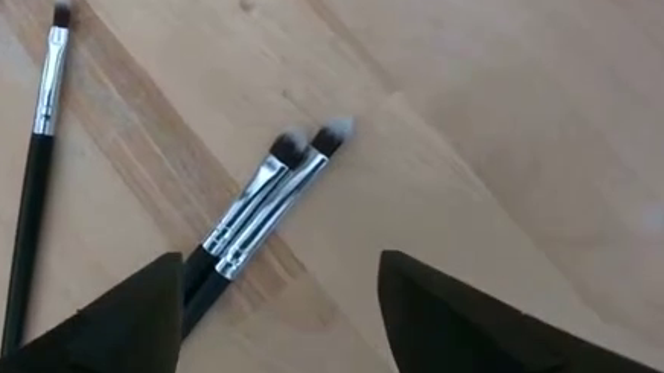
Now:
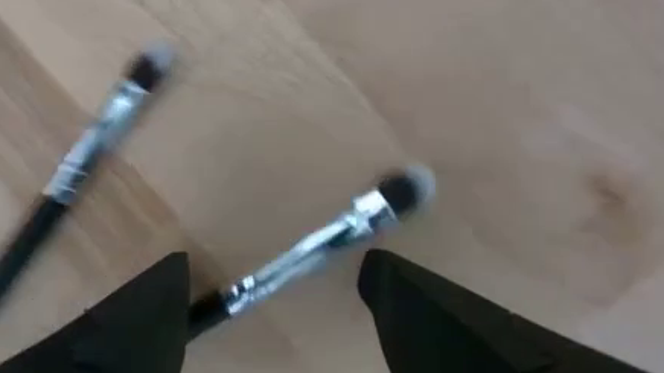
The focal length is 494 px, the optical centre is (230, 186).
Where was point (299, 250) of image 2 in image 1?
hidden
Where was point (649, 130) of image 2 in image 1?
out of view
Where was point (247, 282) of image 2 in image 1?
hidden
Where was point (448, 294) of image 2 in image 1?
on the gripper
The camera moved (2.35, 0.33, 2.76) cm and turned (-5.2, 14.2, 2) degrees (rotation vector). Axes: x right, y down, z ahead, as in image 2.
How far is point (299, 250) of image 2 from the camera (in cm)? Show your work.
Match in image 1: hidden, so can't triangulate
Depth ≈ 10.2 cm
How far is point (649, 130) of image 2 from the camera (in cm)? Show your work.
Match in image 1: out of view, so can't triangulate
Depth ≈ 9.9 cm
